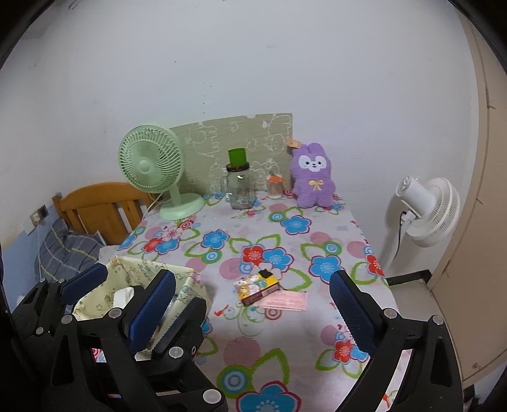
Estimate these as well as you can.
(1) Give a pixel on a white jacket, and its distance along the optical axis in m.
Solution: White jacket not found
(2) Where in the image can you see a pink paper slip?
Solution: [288, 300]
